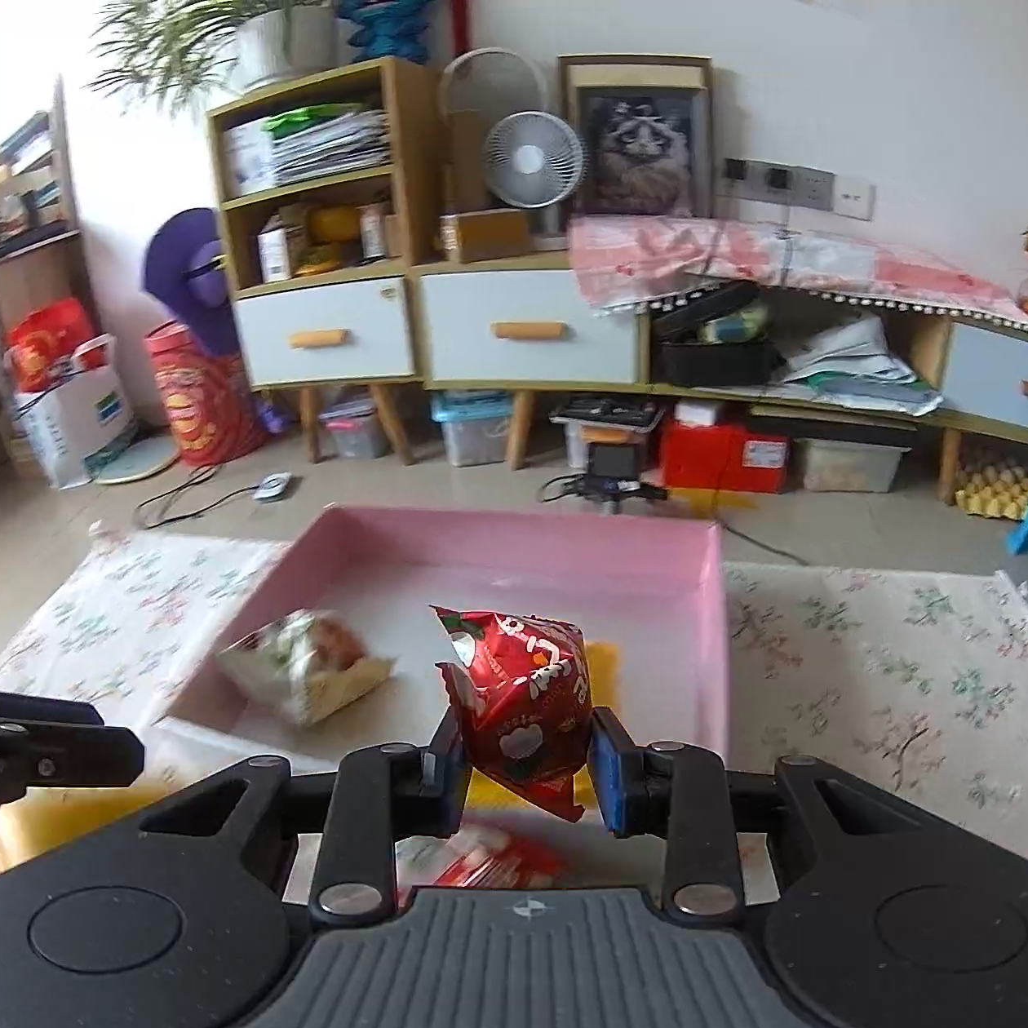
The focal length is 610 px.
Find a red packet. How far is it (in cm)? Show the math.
Location: (526, 698)
Opposite edges: (503, 785), (517, 616)
Apparent span = sqrt((517 - 503)^2 + (785 - 616)^2) = 170 px
Actual span: about 3.8 cm
Distance = focal length * actual span / apparent span = 610 * 3.8 / 170 = 13.6 cm
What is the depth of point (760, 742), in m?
0.28
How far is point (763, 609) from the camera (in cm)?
35.4
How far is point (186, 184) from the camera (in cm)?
108.0
